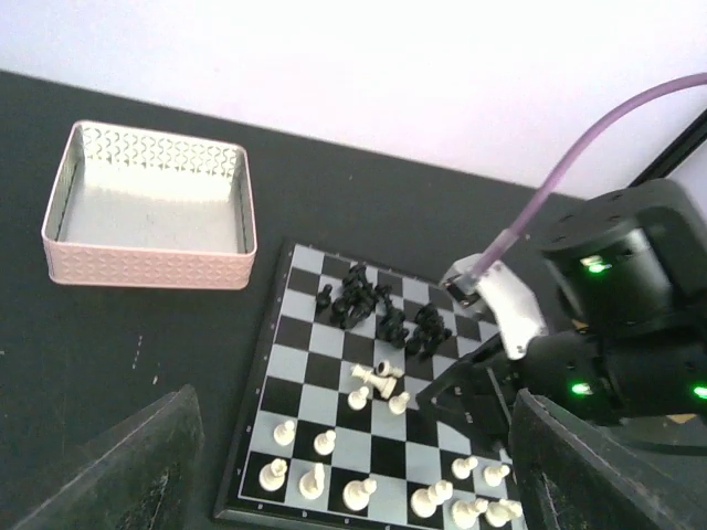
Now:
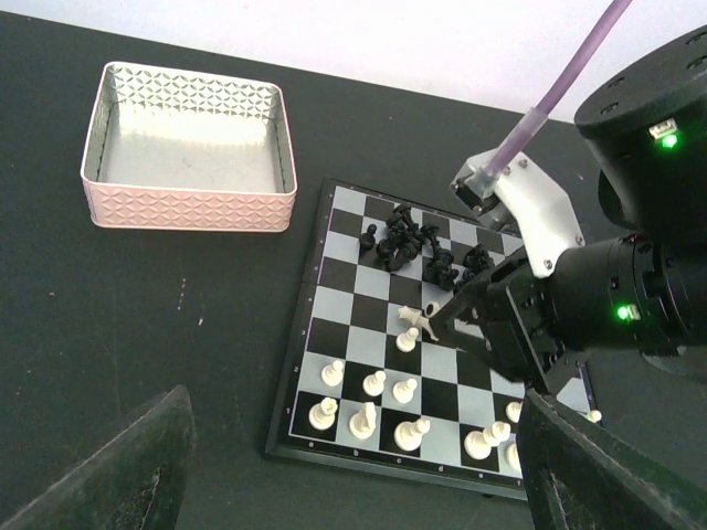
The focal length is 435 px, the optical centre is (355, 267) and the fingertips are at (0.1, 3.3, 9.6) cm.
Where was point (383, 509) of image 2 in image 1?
out of view
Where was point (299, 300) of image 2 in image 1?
[255, 359]
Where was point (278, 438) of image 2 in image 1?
[228, 501]
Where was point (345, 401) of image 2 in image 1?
[295, 460]
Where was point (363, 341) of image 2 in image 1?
[316, 400]
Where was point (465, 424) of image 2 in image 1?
[412, 482]
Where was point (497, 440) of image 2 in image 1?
[441, 498]
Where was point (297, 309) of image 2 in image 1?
[253, 368]
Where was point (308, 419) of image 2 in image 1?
[258, 480]
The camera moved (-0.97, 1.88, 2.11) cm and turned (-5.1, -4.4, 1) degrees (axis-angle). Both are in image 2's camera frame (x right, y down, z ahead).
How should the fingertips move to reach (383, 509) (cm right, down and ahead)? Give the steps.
Same point in image 1: out of view, so can't triangulate
Depth by eye ≈ 29.4 cm
Right of the camera ≈ 2.0 cm
Down from the camera ≈ 16.5 cm
From the fingertips = (right, down, depth) − fingertips = (2.0, 16.5, 29.4) − (0.1, 3.3, 9.6) = (1.9, 13.2, 19.8) cm
If I closed now, would that point be between the fingertips? no
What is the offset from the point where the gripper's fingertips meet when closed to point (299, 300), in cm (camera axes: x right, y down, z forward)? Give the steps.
Same point in image 1: (255, 359)
Lens distortion: small
With the camera's turn undone = (255, 359) rotated by (5.1, 4.4, -1) degrees = (292, 320)
Shift in y = 320 − 300 = 20 px
Pixels from centre = 320 − 267 = 53 px
Depth = (focal length × move down − pixels from centre × move ahead) ÷ shift = (435 × 1.88 − 53 × 2.11) ÷ 20 = (817.8 − 111.83) ÷ 20 = 705.97 ÷ 20 = 35.3 cm
Right of the camera = (x − centre x) × depth ÷ focal length = (299 − 355) × 35.3 ÷ 435 = -4.5 cm
Down from the camera = (y − centre y) × depth ÷ focal length = (300 − 267) × 35.3 ÷ 435 = 2.7 cm
From the fingertips = (right, down, depth) − fingertips = (-4.5, 2.7, 35.3) − (0.1, 3.3, 9.6) = (-4.6, -0.6, 25.7) cm
If I closed now, would that point be between the fingertips? no
